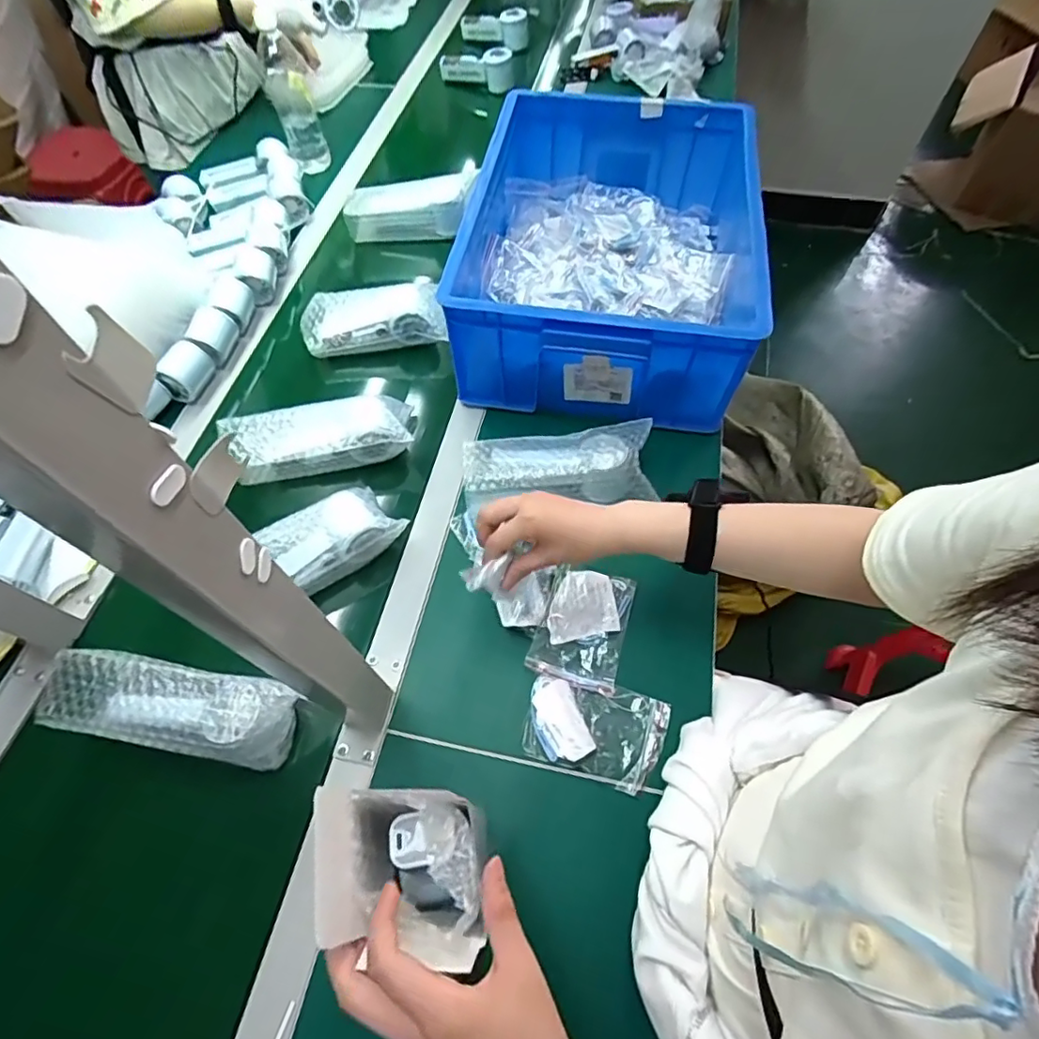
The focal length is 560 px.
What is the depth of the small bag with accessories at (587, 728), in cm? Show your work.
Endpoints: (528, 711), (661, 752)
Real size ≈ 13.0 cm
Apparent size = √((661 − 528)² + (752 − 711)²) = 139 px
Depth = focal length × real size / apparent size = 560 × 13.0 / 139 = 52.4 cm
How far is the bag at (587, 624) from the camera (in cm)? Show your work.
Endpoints: (601, 573), (567, 681)
Real size ≈ 11.6 cm
Apparent size = √((601 − 567)² + (681 − 573)²) = 113 px
Depth = focal length × real size / apparent size = 560 × 11.6 / 113 = 57.5 cm
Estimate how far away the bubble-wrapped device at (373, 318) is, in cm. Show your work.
Endpoints: (300, 329), (441, 308)
Real size ≈ 19.6 cm
Apparent size = √((441 − 300)² + (329 − 308)²) = 143 px
Depth = focal length × real size / apparent size = 560 × 19.6 / 143 = 76.8 cm
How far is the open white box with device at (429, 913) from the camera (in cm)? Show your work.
Endpoints: (434, 789), (435, 972)
Real size ≈ 10.6 cm
Apparent size = √((435 − 434)² + (972 − 789)²) = 183 px
Depth = focal length × real size / apparent size = 560 × 10.6 / 183 = 32.4 cm
